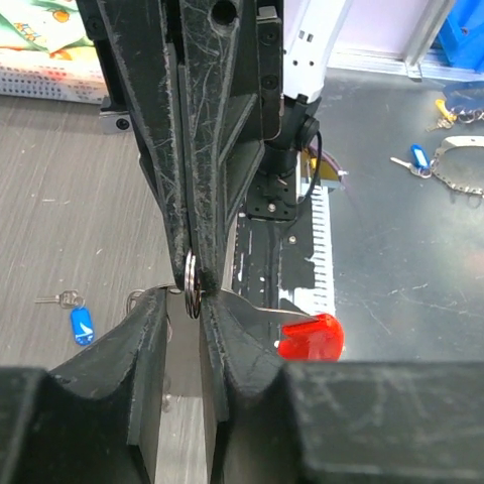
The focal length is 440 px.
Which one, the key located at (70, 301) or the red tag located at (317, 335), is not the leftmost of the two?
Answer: the red tag
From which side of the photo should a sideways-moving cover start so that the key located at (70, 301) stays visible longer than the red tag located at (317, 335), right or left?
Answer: right
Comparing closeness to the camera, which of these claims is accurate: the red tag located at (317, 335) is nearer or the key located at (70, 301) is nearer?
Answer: the red tag is nearer
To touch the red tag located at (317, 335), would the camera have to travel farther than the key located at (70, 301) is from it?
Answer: no
